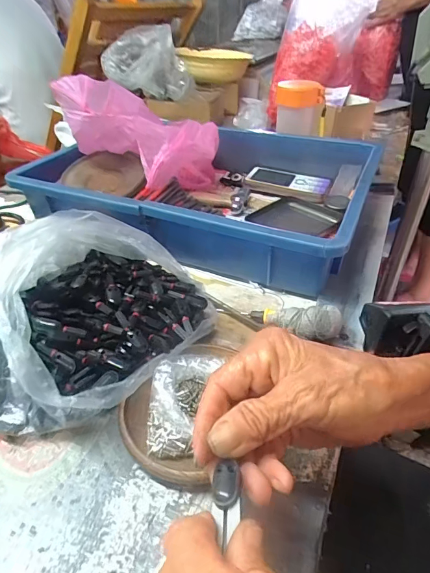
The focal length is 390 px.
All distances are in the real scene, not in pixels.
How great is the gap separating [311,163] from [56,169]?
36.5cm

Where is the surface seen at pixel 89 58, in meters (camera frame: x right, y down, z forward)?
(-0.326, -0.590, 1.004)

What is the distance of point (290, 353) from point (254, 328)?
15.9 cm

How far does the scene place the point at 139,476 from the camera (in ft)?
0.87

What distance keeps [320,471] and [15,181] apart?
1.514 feet

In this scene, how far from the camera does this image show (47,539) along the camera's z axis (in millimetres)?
238

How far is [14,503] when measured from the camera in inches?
10.06

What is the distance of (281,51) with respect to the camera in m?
0.78

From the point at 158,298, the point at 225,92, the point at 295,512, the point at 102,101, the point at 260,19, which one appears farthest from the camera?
the point at 260,19

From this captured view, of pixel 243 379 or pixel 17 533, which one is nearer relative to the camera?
pixel 243 379

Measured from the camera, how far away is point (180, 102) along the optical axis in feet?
2.57

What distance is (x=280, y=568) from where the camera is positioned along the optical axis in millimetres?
214

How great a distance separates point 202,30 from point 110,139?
3.729 feet

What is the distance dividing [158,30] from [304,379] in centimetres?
84.1

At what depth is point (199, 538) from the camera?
141 millimetres

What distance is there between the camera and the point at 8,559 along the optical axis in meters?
0.23

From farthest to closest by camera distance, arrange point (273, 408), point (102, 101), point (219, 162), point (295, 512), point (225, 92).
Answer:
point (225, 92)
point (219, 162)
point (102, 101)
point (295, 512)
point (273, 408)

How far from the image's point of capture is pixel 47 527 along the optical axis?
244 mm

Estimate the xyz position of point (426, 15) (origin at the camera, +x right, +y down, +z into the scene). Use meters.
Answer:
(0.291, -0.372, 0.533)

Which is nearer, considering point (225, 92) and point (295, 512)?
point (295, 512)

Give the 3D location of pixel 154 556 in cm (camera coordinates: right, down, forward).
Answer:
(-3.6, 16.0, 22.9)

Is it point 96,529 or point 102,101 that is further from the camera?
point 102,101

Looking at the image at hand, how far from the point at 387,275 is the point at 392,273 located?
0.042ft
